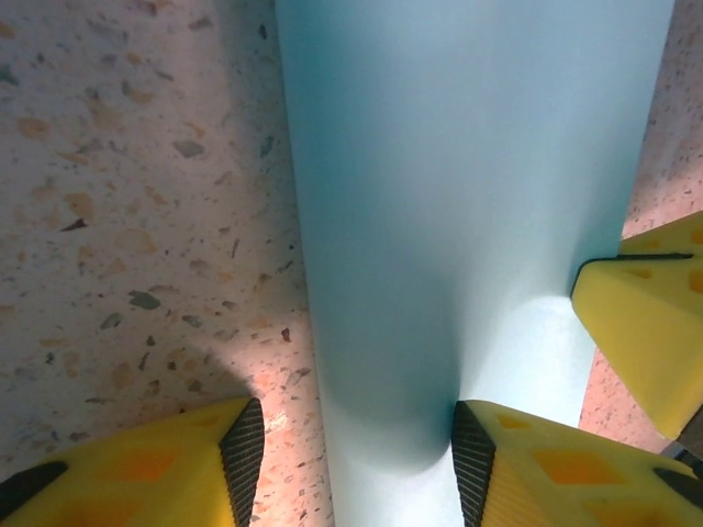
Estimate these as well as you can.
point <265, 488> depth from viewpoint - 10.5 centimeters
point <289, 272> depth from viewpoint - 8.5 centimeters
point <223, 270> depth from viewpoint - 7.7 centimeters
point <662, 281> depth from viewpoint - 9.5 centimeters
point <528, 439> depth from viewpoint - 7.0 centimeters
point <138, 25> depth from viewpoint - 5.7 centimeters
